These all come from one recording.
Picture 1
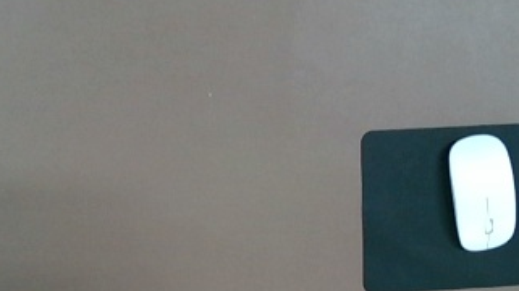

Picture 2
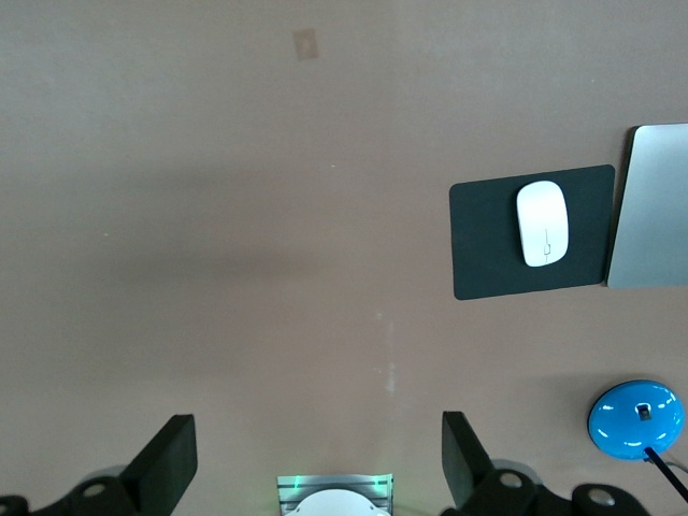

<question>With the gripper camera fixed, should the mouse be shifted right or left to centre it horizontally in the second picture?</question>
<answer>left</answer>
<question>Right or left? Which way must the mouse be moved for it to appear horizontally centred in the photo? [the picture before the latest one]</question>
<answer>left</answer>
